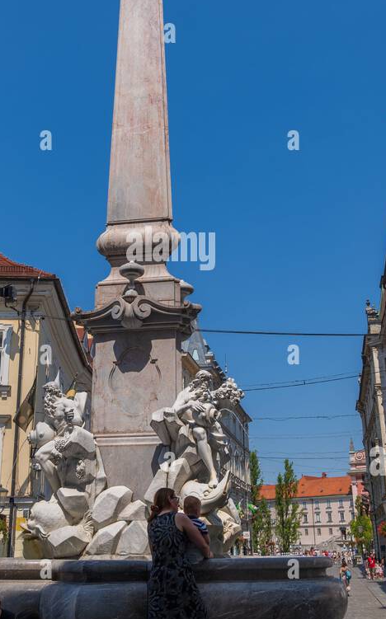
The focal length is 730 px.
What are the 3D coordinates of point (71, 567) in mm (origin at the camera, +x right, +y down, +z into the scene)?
(-969, 2049, 5837)

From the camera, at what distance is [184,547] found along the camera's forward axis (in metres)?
5.68

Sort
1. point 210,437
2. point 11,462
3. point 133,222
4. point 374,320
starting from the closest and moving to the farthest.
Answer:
point 210,437 → point 133,222 → point 11,462 → point 374,320

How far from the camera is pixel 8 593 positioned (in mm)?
6562

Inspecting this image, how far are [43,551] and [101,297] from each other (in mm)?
3083

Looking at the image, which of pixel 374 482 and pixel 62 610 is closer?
pixel 62 610

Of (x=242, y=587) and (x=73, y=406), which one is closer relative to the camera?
(x=242, y=587)

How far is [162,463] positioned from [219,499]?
0.82m

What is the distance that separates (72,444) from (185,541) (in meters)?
2.40

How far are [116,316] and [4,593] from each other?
3327 mm

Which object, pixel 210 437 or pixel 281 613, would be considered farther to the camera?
pixel 210 437

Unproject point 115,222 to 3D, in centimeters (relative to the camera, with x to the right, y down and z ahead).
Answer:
(-105, -118, 975)

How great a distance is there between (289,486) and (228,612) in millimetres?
60316

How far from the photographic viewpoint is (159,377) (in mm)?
8521

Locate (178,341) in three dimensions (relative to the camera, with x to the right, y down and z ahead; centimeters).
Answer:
(-18, 38, 869)

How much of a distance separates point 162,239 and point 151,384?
1985 millimetres

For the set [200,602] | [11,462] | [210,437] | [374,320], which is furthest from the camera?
[374,320]

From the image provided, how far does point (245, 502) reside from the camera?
175ft

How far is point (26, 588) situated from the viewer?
660cm

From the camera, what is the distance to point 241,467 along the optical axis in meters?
61.4

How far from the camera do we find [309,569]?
654 centimetres

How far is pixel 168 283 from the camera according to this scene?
8919 mm

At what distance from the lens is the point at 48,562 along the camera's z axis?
6.91m
